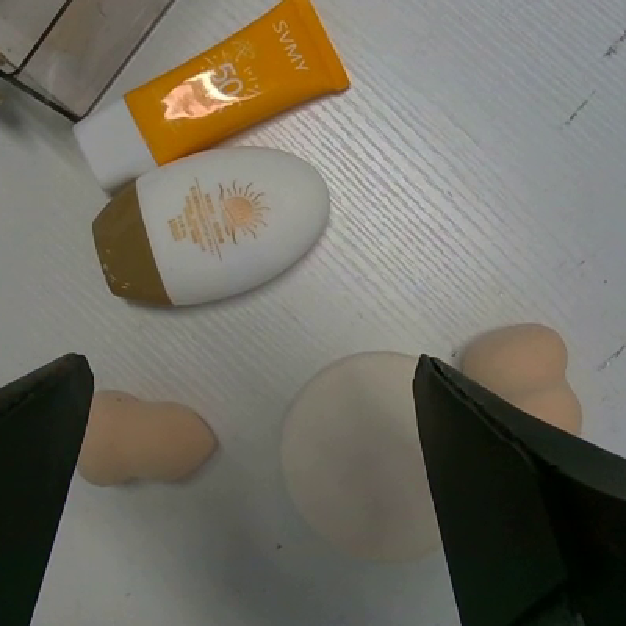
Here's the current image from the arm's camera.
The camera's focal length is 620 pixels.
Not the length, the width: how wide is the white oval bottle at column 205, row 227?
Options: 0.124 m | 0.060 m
0.060 m
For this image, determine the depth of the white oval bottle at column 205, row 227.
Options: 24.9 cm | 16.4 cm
24.9 cm
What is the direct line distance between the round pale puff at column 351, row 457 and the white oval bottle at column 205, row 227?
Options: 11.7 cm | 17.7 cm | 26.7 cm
11.7 cm
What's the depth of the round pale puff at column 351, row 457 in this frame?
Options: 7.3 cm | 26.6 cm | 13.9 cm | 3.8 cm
26.6 cm
